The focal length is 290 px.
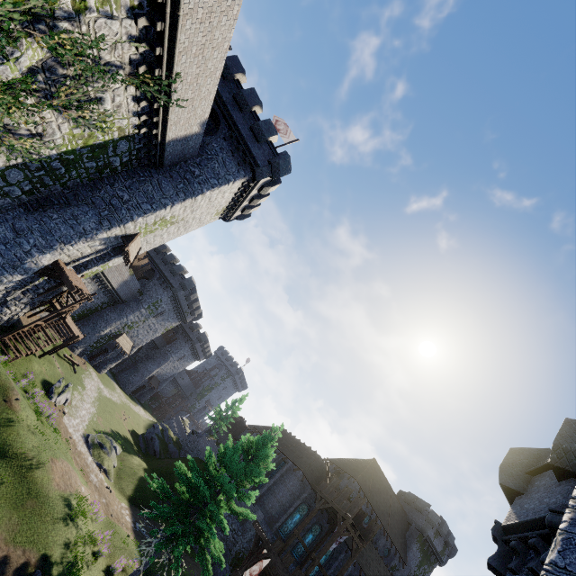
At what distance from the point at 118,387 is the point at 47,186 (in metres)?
43.3

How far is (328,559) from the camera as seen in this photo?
33.0 m

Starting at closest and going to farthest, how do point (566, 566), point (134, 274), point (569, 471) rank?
point (566, 566)
point (569, 471)
point (134, 274)

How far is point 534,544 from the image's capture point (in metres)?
8.16

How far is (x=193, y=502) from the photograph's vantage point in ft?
49.4

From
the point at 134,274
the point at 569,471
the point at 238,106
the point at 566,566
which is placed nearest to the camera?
the point at 566,566

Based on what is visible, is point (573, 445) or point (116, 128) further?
point (116, 128)

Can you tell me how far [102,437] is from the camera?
25438mm

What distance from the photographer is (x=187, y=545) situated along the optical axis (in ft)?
48.7

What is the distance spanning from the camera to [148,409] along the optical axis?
6162 centimetres

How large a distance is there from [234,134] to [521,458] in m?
24.5

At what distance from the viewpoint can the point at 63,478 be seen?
15.8m

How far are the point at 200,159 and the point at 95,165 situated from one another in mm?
6637

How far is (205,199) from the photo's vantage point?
21.6m

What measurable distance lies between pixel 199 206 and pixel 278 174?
22.0 ft

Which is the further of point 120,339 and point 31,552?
point 120,339

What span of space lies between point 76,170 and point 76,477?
18.1m

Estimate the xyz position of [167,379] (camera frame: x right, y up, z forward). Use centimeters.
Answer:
(-2601, -1977, 6234)

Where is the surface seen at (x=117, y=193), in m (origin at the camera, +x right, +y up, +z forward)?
(-10.52, 5.80, 17.77)

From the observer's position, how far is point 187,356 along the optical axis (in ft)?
201

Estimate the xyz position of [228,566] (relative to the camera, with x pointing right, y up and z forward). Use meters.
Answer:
(-5.28, -24.59, 25.42)

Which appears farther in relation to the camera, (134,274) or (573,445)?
(134,274)

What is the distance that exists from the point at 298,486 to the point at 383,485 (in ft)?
63.0
